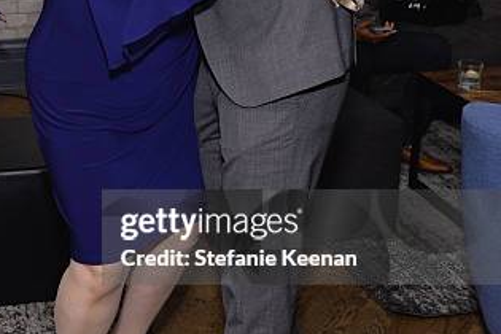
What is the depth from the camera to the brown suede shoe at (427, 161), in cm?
419.1
